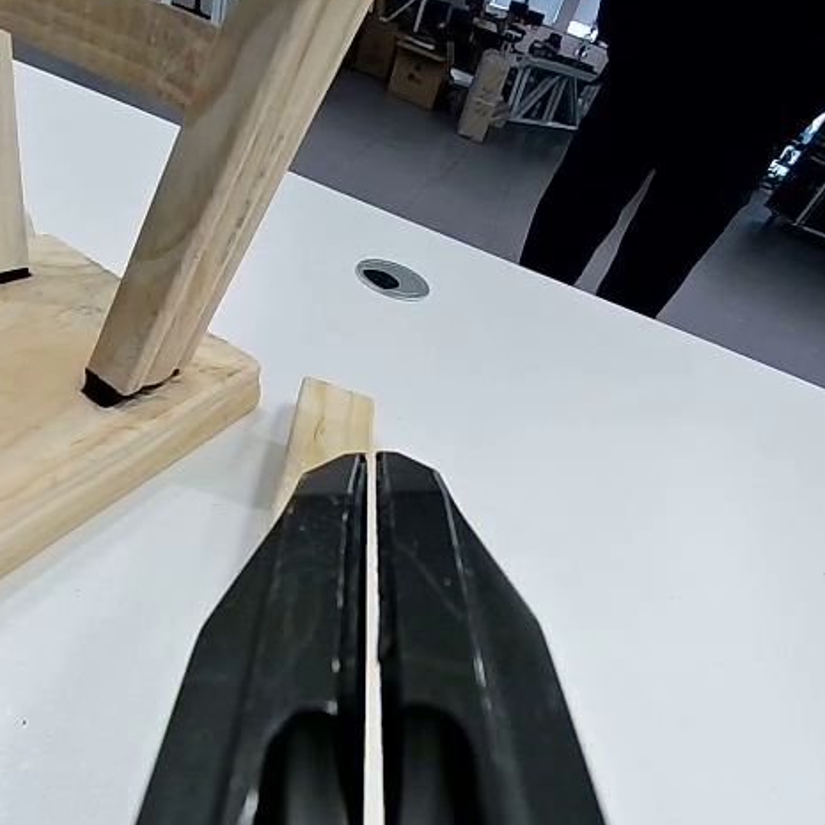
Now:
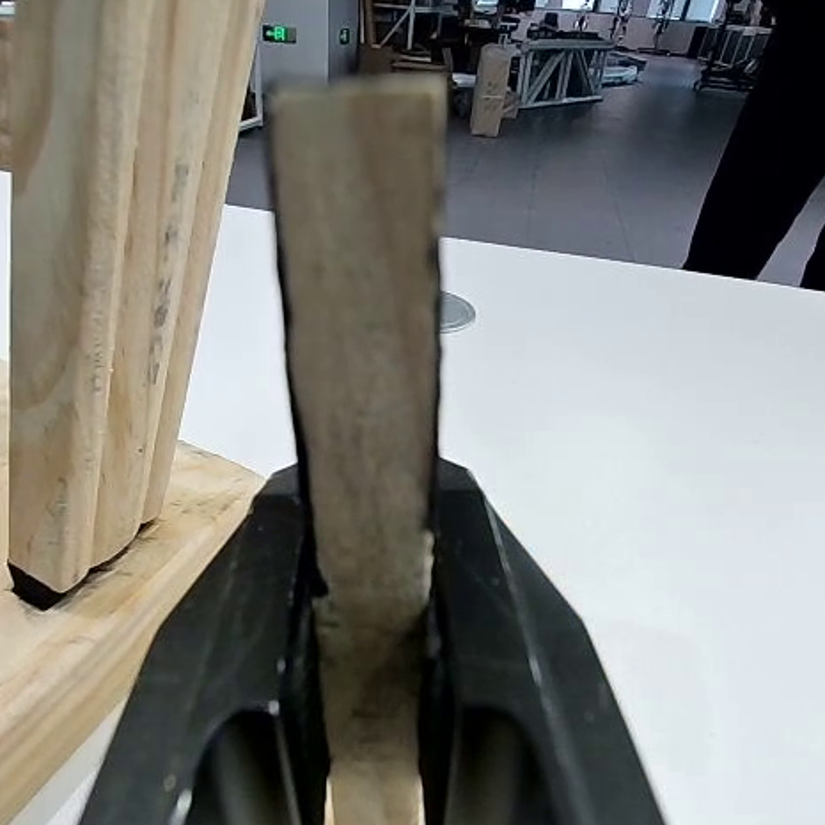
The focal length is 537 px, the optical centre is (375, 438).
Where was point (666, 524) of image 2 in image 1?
[521, 457]
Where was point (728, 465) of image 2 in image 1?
[574, 431]
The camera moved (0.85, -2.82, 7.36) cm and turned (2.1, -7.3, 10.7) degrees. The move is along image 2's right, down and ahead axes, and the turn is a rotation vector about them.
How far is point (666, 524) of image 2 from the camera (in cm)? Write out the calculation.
Match in image 1: (521, 457)
Lens distortion: small
Without the rotation = (521, 457) rotated by (-2.1, 7.3, -10.7) degrees = (600, 443)
Shift in y = 443 - 524 = -81 px
Pixels from centre = 443 - 438 = 5 px
Depth = (focal length * move down - pixels from centre * move ahead) / shift = (537 * (-2.82) - 5 * 7.36) / (-81) = (-1514.34 - 36.8) / (-81) = -1551.14 / (-81) = 19.1 cm
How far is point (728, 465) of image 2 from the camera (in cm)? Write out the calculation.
Match in image 1: (574, 431)
Lens distortion: small
Without the rotation = (574, 431) rotated by (-2.1, 7.3, -10.7) degrees = (652, 405)
Shift in x = 652 - 728 = -76 px
Pixels from centre = 652 - 375 = 277 px
Depth = (focal length * move right - pixels from centre * move ahead) / shift = (537 * 0.85 - 277 * 7.36) / (-76) = (456.45 - 2038.72) / (-76) = -1582.27 / (-76) = 20.8 cm
